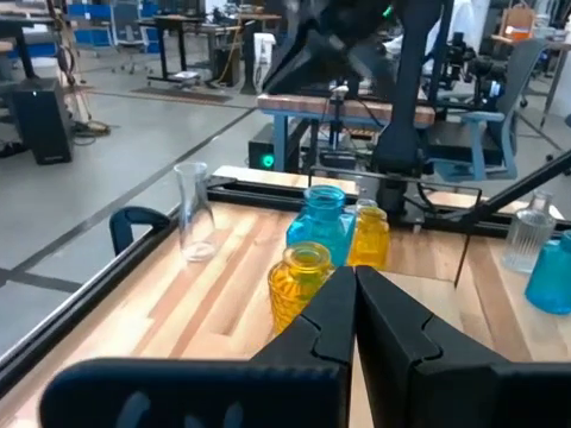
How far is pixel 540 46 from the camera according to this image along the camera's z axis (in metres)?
1.821

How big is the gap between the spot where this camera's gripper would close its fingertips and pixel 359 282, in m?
0.017

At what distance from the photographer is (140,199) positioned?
2769 mm

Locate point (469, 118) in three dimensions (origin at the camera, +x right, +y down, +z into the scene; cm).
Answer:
(88.0, -45.9, 176.9)

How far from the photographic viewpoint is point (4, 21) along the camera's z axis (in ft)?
11.526

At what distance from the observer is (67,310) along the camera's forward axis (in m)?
0.483

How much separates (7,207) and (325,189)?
2.871 meters

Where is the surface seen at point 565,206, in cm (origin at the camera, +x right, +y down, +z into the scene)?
(203.7, -5.7, 260.4)

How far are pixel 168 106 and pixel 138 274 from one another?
483.3 cm

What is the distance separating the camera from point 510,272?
576mm

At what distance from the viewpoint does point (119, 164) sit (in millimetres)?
3326

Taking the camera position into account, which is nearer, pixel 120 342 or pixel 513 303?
pixel 120 342

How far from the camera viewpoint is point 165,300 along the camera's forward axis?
1.727 ft

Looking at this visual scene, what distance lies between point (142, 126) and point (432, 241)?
4136 mm

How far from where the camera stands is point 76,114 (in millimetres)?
4078

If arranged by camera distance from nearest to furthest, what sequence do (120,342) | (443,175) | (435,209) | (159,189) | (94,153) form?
(120,342) < (435,209) < (443,175) < (159,189) < (94,153)

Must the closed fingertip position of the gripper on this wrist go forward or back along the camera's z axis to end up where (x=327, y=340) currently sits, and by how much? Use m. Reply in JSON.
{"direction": "back", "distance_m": 0.045}

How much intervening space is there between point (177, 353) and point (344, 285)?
0.408 m

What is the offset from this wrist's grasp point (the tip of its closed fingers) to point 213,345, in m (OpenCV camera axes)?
(-0.103, 0.133, 0.348)

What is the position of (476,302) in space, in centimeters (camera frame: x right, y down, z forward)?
(26.9, 12.5, 51.6)

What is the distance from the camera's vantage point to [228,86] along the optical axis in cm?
599.2

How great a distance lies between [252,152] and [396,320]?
227.5 centimetres

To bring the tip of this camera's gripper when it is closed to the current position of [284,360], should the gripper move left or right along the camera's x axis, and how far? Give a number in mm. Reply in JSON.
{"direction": "left", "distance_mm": 21}

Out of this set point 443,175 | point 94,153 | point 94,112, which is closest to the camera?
point 443,175

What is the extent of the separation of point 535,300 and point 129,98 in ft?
18.544

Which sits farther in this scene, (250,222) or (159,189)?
(159,189)
